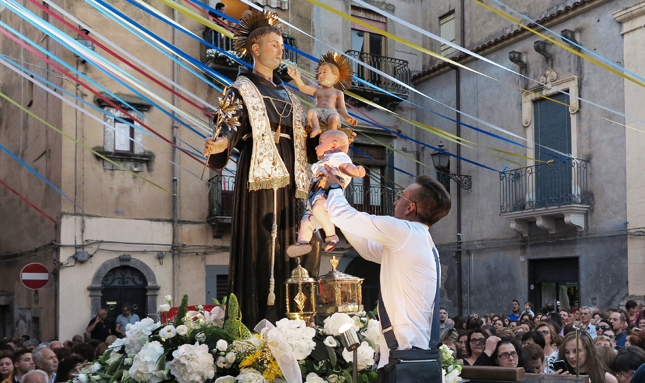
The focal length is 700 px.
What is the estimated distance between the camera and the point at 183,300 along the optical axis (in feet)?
12.9

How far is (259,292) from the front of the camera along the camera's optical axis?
4262 mm

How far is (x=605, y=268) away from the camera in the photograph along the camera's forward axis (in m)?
13.8

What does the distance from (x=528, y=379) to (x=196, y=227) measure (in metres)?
11.5

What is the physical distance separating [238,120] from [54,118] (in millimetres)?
11412

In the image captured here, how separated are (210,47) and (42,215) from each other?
5.11m

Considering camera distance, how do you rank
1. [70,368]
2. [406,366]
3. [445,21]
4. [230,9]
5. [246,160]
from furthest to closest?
1. [445,21]
2. [230,9]
3. [70,368]
4. [246,160]
5. [406,366]

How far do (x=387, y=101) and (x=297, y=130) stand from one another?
1411cm

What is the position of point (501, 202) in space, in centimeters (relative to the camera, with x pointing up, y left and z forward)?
(-24, -405, 1595)

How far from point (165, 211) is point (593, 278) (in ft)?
29.5

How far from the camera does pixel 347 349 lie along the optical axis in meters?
3.17

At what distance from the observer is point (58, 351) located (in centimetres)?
757

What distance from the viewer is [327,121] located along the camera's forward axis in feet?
14.8

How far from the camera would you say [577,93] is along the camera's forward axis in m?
14.4

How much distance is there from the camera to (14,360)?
715 centimetres

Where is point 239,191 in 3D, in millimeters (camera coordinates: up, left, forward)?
(2, 517, 4395)

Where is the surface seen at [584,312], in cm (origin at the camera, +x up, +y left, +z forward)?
(-160, -348, 934)

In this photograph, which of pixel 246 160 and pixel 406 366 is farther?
pixel 246 160

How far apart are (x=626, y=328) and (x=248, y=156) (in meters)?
6.13

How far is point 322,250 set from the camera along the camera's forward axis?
4.25 m

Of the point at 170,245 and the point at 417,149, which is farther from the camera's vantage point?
the point at 417,149

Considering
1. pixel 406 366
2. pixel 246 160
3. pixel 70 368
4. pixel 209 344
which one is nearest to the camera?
pixel 406 366
